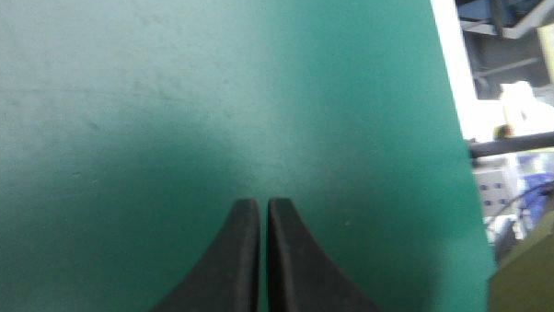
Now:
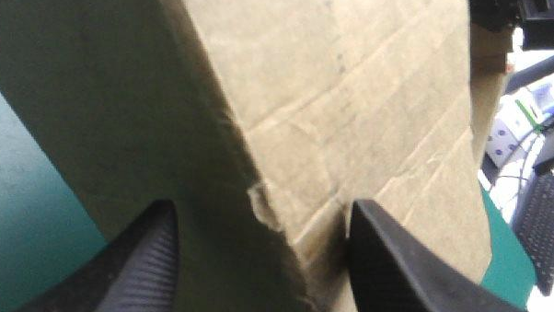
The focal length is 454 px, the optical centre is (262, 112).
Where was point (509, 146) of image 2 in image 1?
[500, 201]
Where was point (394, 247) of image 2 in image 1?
on the gripper
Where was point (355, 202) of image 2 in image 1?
on the gripper
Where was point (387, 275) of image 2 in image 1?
on the gripper
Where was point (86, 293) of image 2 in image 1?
on the gripper
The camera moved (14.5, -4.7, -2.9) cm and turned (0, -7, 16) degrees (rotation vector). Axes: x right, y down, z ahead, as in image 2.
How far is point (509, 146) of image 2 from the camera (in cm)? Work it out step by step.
Match in image 1: (500, 201)
Lens distortion: small
With the camera's turn undone = (500, 201) rotated by (0, 7, -16) degrees = (592, 125)
Shift in x = 592 - 509 = 83 px
Pixels from centre = 592 - 262 = 330 px
Depth = (focal length * move right - pixels from centre * move ahead) / shift = (454 * 14.5 - 330 * (-2.9)) / 83 = (6583 - (-957)) / 83 = 7540 / 83 = 90.8 cm
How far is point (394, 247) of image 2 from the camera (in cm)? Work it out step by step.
Match in image 1: it moves with the camera, so can't triangulate
Estimated depth ~ 9.0 cm
